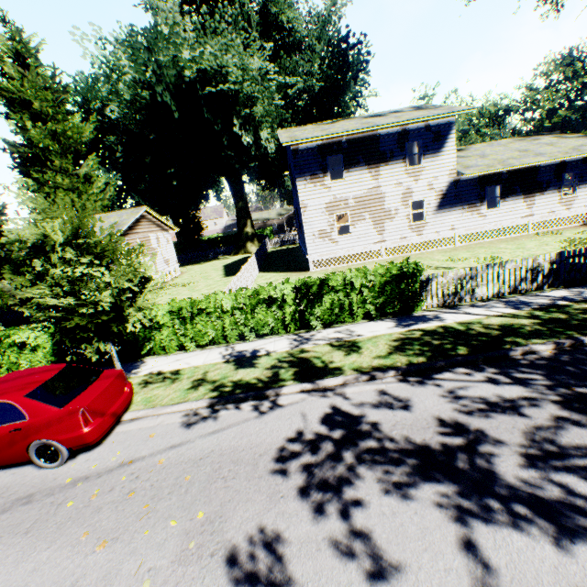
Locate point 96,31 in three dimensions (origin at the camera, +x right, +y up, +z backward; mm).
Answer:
(-22288, 29665, -33250)

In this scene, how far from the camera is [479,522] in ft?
12.0

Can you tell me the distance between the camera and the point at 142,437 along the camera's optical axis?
6.38m

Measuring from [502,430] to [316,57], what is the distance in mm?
34378

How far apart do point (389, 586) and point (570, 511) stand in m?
2.43

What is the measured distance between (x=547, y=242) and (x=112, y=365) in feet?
74.3

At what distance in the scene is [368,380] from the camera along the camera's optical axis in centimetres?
696

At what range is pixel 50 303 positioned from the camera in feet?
20.1

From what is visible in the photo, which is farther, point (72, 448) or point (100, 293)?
point (100, 293)

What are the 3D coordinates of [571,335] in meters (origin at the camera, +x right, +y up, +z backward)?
(6.76, -1.01, -7.12)

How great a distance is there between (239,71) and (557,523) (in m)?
30.7

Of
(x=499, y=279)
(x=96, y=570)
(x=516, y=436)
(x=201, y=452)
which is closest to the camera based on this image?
(x=96, y=570)

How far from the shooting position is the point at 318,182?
1877 centimetres

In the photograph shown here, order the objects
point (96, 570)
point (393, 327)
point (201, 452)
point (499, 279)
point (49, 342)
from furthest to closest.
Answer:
point (49, 342) > point (499, 279) > point (393, 327) > point (201, 452) > point (96, 570)

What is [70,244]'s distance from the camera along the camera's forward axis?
6715mm

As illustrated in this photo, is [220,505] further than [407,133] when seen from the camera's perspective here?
No

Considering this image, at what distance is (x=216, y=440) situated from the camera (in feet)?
19.3

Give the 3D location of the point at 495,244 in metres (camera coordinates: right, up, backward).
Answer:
(12.95, 3.14, -18.80)

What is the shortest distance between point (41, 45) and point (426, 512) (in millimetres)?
37314

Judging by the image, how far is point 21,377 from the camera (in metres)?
6.44

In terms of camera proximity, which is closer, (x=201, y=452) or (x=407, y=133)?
(x=201, y=452)

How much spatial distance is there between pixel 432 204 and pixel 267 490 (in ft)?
64.6

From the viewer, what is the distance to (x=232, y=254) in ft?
129
